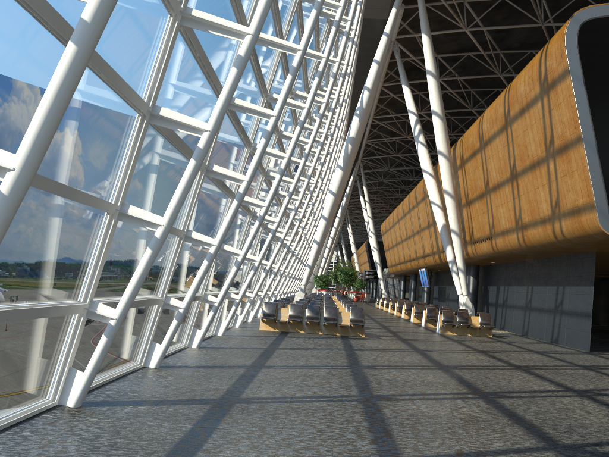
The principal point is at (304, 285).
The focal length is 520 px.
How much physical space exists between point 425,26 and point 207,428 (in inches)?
826

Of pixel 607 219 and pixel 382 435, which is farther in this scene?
pixel 607 219

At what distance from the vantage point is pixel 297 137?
11.0m

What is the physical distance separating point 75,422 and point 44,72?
10.4 ft

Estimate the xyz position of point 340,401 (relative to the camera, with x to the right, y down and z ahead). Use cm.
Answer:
(47, 150, 681)

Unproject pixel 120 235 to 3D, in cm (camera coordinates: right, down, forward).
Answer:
(-216, -58, 615)

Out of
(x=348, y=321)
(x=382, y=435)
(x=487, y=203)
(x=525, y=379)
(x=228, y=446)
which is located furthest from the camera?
(x=487, y=203)

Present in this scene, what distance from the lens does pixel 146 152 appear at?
6.12 metres

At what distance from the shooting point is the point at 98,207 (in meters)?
5.21

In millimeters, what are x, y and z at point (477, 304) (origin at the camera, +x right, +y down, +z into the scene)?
(9123, 1026, 27591)

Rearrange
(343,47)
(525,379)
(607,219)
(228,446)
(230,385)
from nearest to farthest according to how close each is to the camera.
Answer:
1. (228,446)
2. (230,385)
3. (525,379)
4. (607,219)
5. (343,47)

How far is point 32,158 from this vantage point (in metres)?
2.94

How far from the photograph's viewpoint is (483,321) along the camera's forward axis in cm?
1917

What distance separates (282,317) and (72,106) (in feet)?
40.3

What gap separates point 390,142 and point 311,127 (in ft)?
137

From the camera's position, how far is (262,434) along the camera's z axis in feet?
16.8

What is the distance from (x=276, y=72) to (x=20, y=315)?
29.0 feet

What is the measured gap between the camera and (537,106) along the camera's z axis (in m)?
14.2

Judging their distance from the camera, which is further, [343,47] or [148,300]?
[343,47]

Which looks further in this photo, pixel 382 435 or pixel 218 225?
pixel 218 225

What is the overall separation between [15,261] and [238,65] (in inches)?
119

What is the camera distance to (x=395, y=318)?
2826 centimetres

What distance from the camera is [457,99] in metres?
40.6
